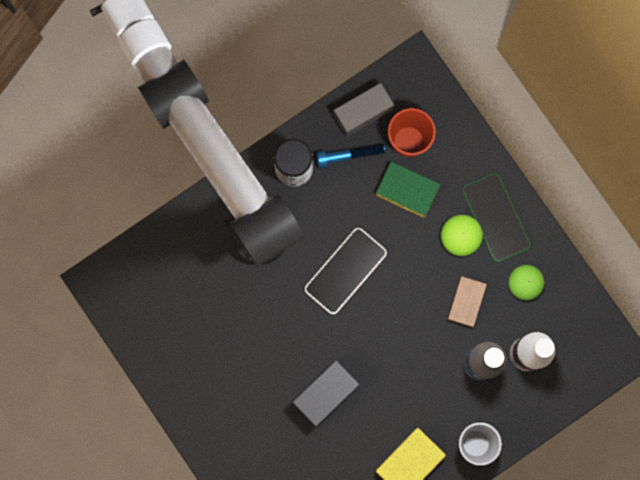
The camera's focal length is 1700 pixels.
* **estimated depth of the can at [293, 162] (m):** 2.89
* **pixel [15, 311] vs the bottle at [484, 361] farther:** pixel [15, 311]
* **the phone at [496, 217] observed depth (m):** 3.00
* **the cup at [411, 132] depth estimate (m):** 3.02
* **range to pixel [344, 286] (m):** 2.98
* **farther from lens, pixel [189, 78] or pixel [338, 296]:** pixel [338, 296]
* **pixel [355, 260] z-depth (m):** 2.99
